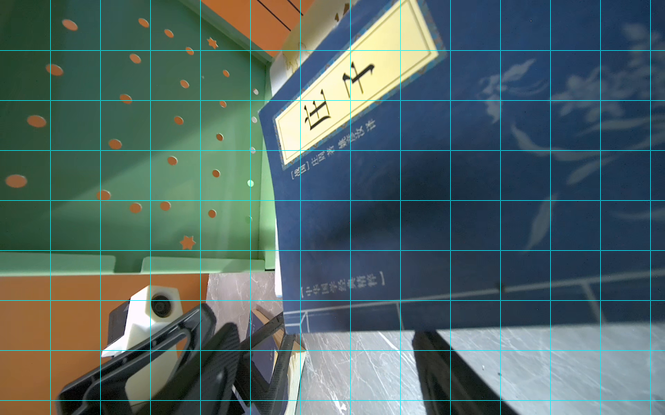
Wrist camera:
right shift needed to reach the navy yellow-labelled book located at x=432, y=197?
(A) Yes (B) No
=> (A) Yes
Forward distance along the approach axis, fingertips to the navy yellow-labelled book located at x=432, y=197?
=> 0.016 m
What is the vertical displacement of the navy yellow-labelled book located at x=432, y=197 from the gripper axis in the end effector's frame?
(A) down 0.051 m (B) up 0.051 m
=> (B) up 0.051 m
